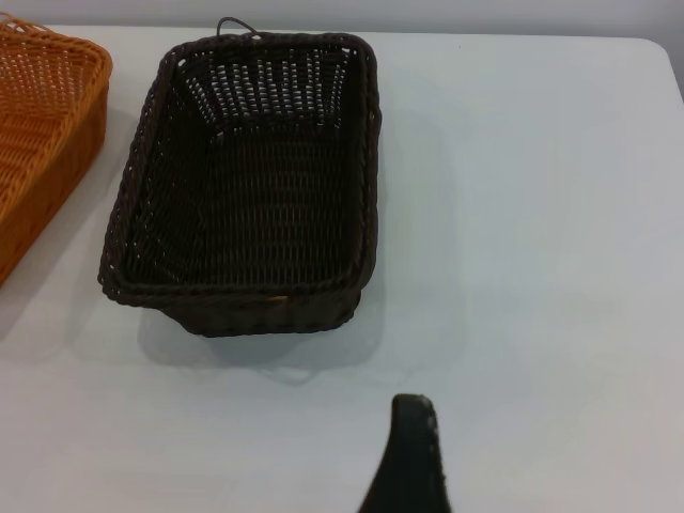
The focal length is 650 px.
Distance of the brown basket near [43, 128] from the lens, in cm? Roughly is fine. Number only. 67
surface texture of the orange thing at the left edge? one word woven
What's the range from the camera to the black basket near [257, 182], in cm? Roughly is fine. Number only. 61
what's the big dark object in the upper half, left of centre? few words an empty wicker-style basket
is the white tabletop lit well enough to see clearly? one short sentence Yes, the tabletop is brightly lit and clearly visible.
